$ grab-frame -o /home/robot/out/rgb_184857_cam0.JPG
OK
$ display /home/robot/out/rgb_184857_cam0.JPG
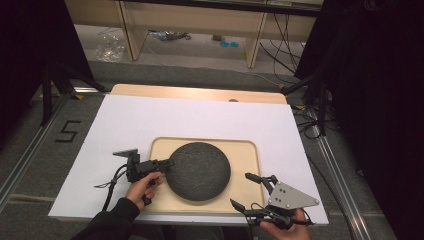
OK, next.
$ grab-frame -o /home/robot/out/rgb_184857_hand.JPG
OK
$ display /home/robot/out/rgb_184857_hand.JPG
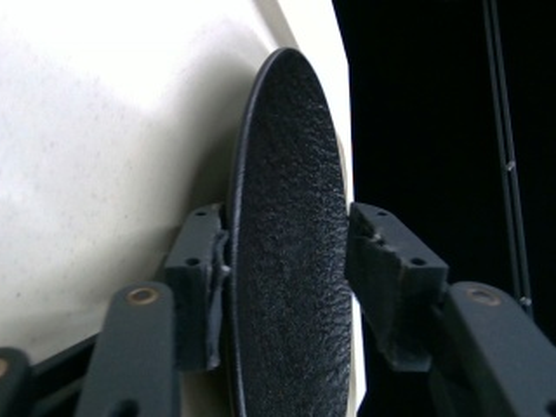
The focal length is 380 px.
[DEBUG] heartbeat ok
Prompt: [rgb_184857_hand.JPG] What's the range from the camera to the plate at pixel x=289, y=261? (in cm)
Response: Approximately 17.4 cm

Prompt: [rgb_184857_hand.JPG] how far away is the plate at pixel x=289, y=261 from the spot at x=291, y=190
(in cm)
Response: Approximately 3.3 cm

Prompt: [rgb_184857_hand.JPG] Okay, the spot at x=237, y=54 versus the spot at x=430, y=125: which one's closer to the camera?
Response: The spot at x=237, y=54

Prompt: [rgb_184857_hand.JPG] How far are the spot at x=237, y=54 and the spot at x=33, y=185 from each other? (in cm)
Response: Approximately 11.7 cm

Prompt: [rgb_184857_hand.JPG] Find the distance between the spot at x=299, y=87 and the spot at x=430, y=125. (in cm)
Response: Approximately 115.1 cm

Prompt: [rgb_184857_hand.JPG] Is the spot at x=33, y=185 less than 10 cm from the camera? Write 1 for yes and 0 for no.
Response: 1

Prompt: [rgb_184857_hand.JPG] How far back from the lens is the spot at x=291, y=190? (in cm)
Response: Approximately 17.7 cm

